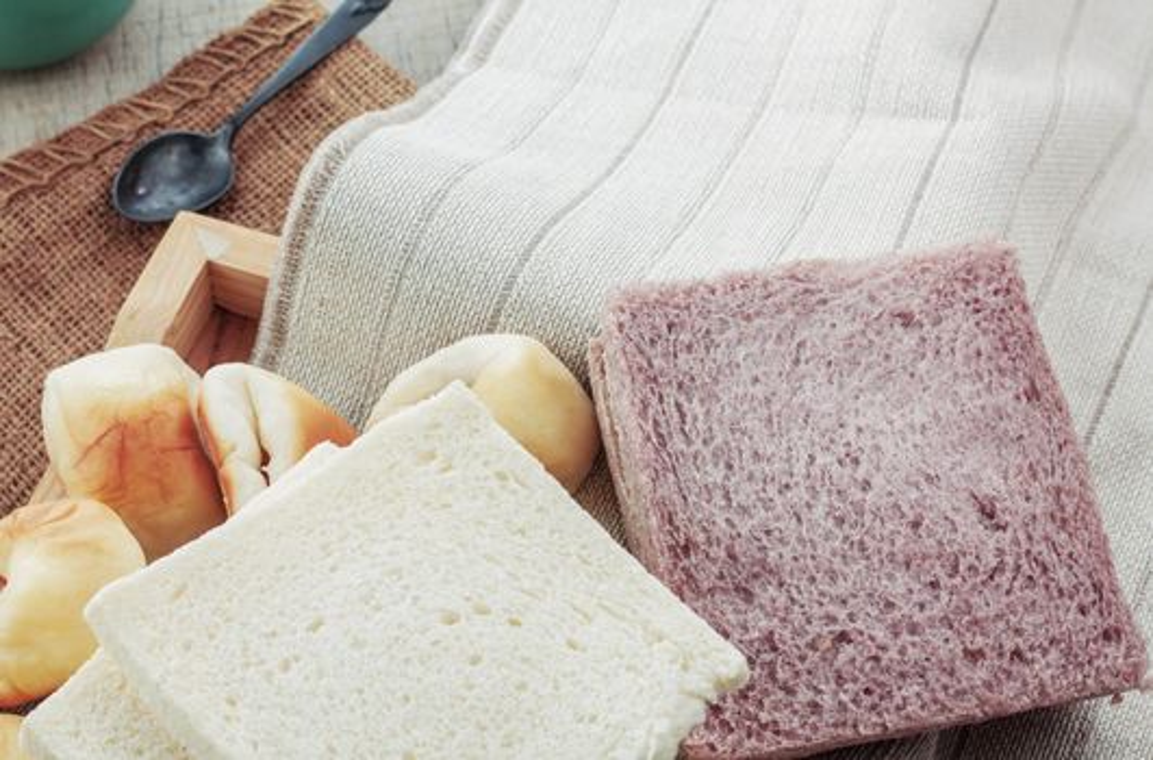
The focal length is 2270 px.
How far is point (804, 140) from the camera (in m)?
0.640
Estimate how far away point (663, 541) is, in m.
0.537
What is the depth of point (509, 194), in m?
0.621
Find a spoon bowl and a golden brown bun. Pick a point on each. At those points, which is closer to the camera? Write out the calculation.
Spoon bowl: at (174, 176), depth: about 71.4 cm
Golden brown bun: at (511, 398), depth: about 56.6 cm
Comparison: 56.6 < 71.4
Answer: golden brown bun
